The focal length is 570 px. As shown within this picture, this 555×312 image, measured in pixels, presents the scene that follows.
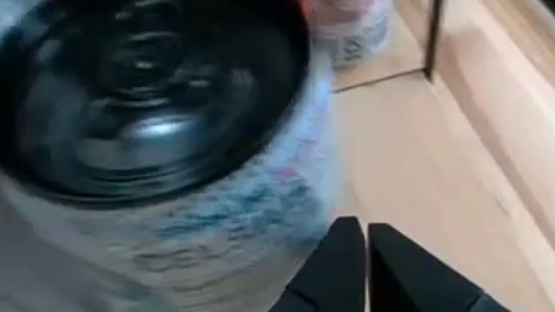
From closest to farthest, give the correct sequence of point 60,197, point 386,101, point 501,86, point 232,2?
1. point 60,197
2. point 232,2
3. point 386,101
4. point 501,86

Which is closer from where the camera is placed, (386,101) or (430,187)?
(430,187)

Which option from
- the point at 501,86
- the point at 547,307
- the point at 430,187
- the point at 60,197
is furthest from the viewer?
the point at 501,86

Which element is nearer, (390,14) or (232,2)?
(232,2)

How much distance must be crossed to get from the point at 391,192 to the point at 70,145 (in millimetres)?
172

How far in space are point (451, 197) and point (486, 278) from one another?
3.9cm

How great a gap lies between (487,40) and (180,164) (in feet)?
1.022

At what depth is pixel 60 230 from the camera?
3.98 inches

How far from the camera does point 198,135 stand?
99 mm

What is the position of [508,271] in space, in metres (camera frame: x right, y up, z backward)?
(0.094, -0.046, -0.222)

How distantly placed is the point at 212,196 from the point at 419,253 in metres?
0.034

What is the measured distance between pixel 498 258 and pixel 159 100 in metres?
0.173

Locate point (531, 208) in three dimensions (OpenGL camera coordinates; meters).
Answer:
(0.132, -0.027, -0.284)

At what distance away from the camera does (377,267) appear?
0.086m

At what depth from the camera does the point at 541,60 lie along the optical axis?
1.118 ft

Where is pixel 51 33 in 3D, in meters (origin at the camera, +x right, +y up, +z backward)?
(-0.045, 0.025, -0.117)

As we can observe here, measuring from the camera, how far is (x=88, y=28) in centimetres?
11.7

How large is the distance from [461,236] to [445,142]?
50 millimetres

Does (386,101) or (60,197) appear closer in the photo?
(60,197)

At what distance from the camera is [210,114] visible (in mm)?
101

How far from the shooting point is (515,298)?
0.706 ft

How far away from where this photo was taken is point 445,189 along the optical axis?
0.247 m

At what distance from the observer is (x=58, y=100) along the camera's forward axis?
11.0 cm
